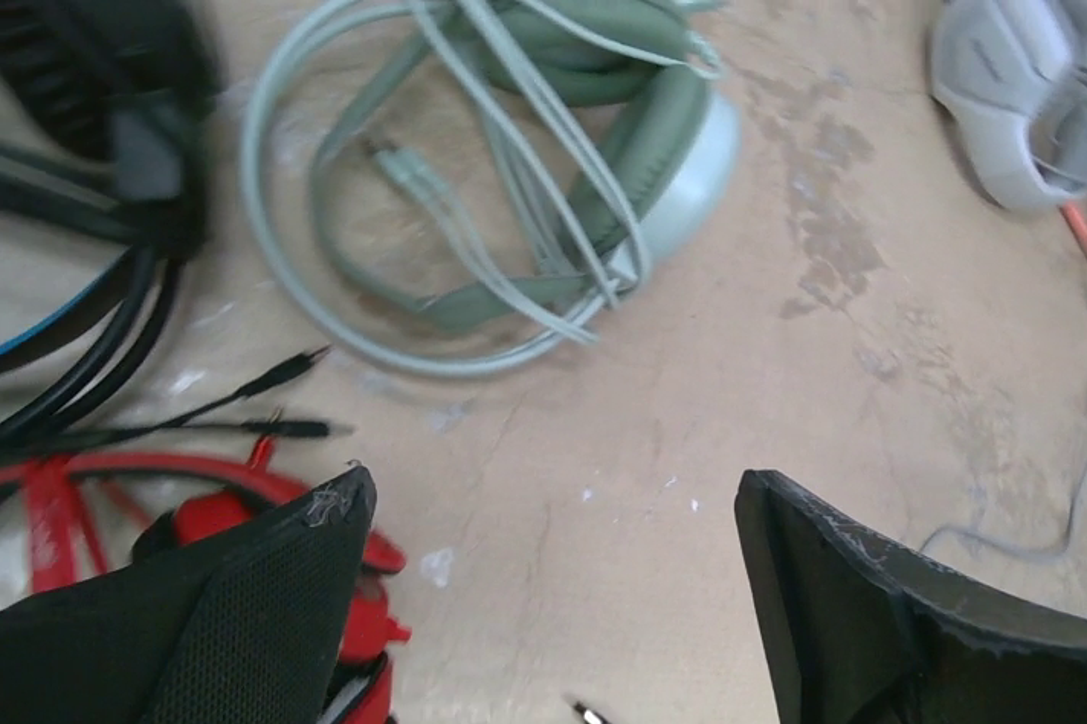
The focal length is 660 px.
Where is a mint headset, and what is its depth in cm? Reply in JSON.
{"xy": [565, 52], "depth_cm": 29.7}
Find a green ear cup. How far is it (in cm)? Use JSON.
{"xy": [651, 133], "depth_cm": 27.9}
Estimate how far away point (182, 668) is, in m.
0.073
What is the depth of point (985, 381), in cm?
54.0
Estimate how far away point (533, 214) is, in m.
0.344
